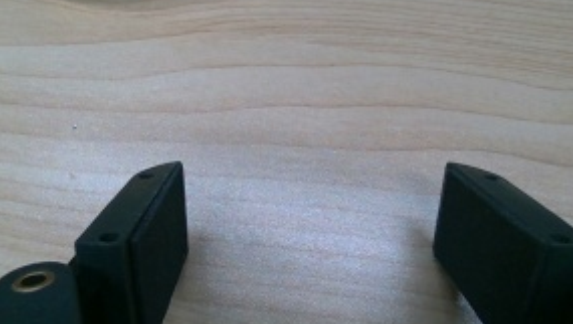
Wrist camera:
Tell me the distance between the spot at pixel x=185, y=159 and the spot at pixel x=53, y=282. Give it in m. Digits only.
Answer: 0.061
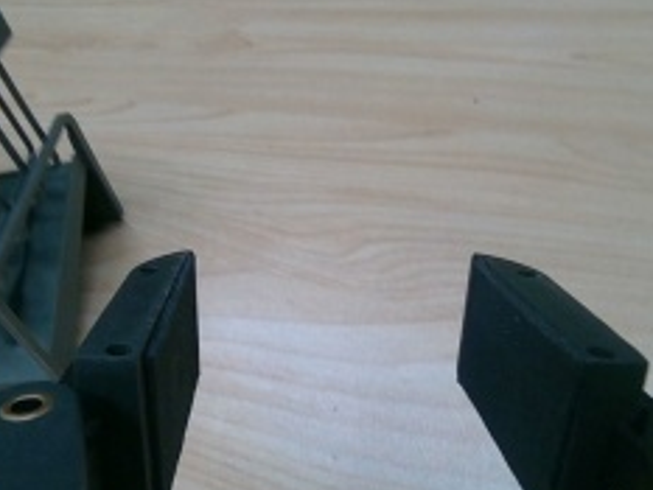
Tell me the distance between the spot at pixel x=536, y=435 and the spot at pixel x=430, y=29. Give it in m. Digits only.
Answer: 0.289
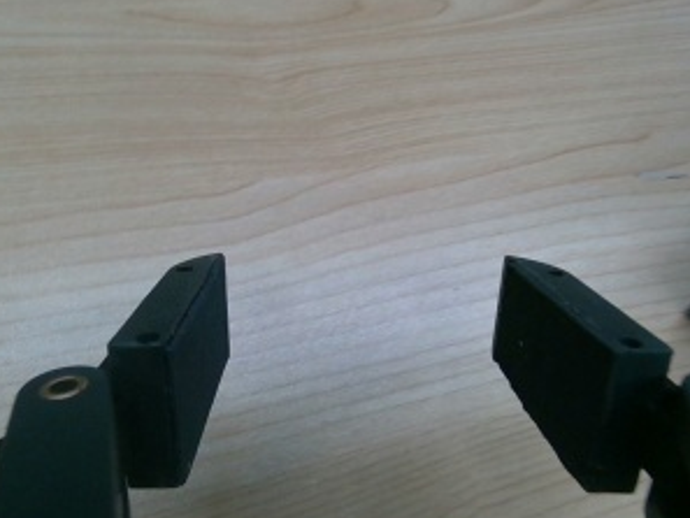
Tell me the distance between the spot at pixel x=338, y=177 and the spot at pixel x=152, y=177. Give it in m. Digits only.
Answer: 0.061
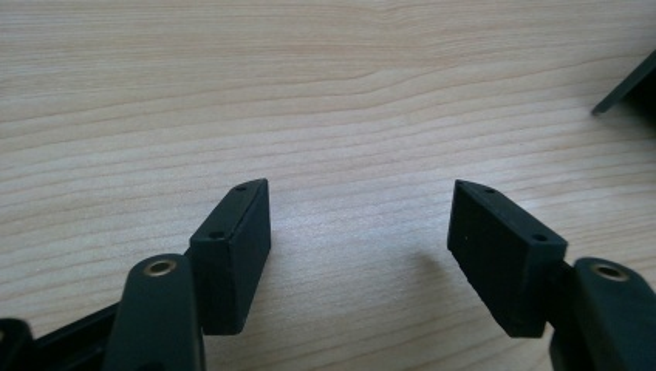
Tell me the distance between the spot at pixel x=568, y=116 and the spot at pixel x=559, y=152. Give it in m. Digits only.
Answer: 0.024
